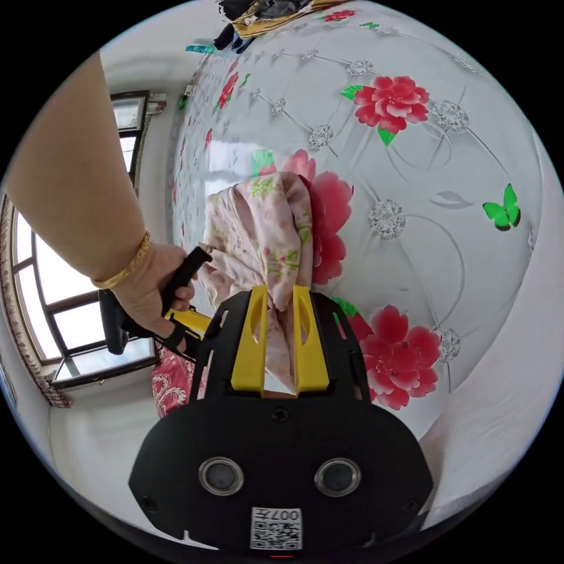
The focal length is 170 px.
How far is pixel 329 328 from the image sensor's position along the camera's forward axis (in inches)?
3.40

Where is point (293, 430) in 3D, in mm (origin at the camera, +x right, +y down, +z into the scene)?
(3, 46, 42)

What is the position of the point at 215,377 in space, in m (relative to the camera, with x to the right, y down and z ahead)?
(-0.030, 0.039, 0.061)

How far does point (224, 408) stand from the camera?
0.05m

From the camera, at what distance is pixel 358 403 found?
49 millimetres

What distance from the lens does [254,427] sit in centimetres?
4.2

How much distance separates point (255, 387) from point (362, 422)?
44 mm

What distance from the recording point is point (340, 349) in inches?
2.98

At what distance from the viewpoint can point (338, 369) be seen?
0.07 m

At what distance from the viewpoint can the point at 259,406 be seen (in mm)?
48

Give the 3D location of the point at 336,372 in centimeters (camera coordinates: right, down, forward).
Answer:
(2.3, 3.8, 6.5)

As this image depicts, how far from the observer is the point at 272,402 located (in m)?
0.05

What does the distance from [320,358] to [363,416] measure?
0.108 ft

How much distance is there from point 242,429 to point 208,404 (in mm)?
16

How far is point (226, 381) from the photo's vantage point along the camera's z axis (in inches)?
2.38
